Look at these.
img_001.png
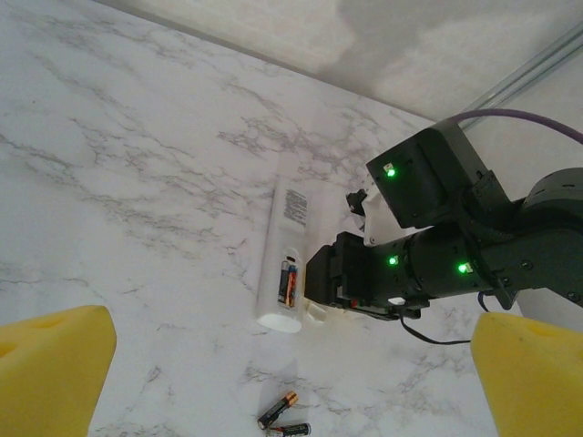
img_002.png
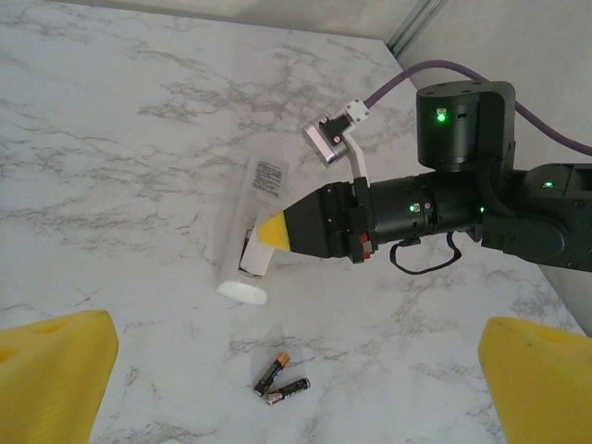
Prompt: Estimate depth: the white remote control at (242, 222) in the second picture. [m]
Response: 0.371

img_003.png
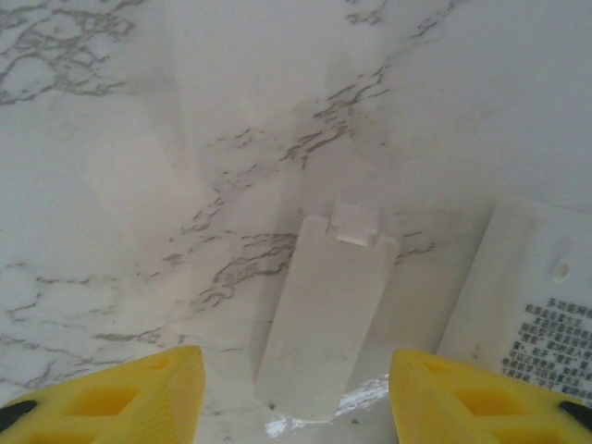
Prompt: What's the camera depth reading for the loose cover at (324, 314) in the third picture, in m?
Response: 0.101

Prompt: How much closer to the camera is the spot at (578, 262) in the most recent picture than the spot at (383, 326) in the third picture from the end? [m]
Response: 0.360

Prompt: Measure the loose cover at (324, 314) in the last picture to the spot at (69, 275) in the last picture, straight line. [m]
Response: 0.075

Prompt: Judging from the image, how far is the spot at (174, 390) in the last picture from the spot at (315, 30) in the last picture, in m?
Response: 0.085

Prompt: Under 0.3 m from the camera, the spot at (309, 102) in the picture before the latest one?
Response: No

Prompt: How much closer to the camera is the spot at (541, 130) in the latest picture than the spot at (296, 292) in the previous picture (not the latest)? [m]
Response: 0.295

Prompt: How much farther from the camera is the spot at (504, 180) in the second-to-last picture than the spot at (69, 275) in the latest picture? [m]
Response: 0.171

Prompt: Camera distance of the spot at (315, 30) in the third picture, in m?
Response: 0.085

